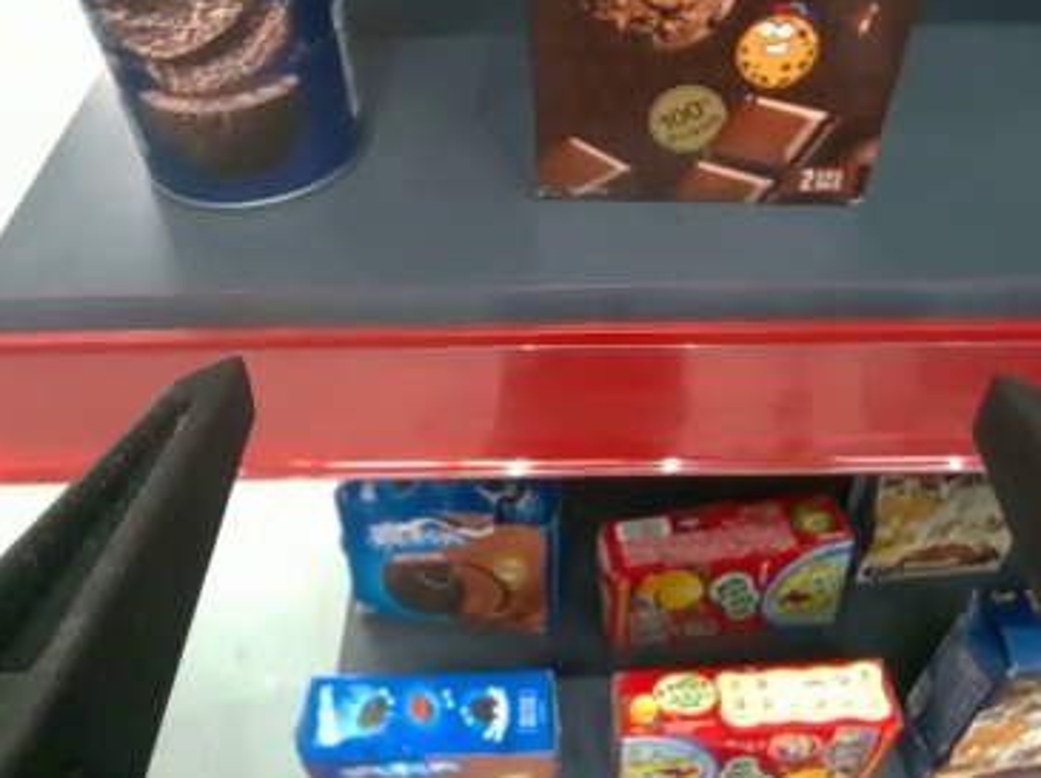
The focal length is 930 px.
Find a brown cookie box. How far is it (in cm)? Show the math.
Pixel: (694, 112)
Edge pixels: (534, 66), (896, 66)
Apparent span = 896 - 534 = 362 px
True span ~ 8.3 cm
Distance from the camera = focal length * true span / apparent span = 930 * 8.3 / 362 = 21.3 cm
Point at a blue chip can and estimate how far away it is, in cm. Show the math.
Pixel: (212, 1)
Edge pixels: (115, 73), (343, 36)
Apparent span = sqrt((343 - 115)**2 + (73 - 36)**2) = 231 px
True span ~ 5.7 cm
Distance from the camera = focal length * true span / apparent span = 930 * 5.7 / 231 = 22.9 cm
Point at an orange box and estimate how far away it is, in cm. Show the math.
Pixel: (740, 728)
Edge pixels: (617, 737), (899, 723)
Apparent span = sqrt((899 - 617)**2 + (737 - 723)**2) = 282 px
True span ~ 14.2 cm
Distance from the camera = focal length * true span / apparent span = 930 * 14.2 / 282 = 46.8 cm
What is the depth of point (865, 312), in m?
0.226
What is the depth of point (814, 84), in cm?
21.5
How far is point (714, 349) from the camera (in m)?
0.223
